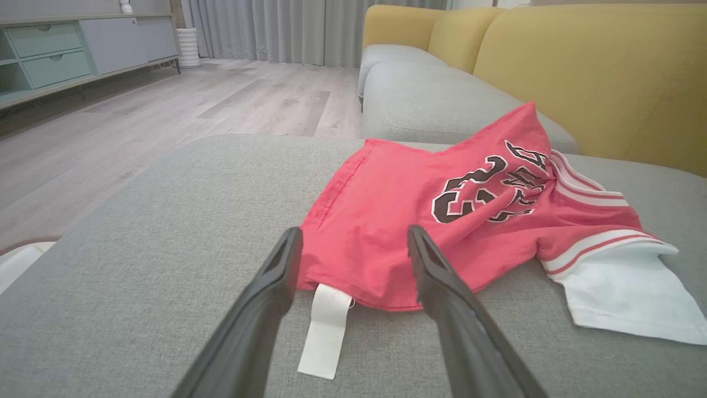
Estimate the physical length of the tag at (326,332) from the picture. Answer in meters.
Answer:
Around 0.058 m long.
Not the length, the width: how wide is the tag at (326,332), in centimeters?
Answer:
2.6 cm
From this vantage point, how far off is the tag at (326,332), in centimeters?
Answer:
Close to 19.2 cm.
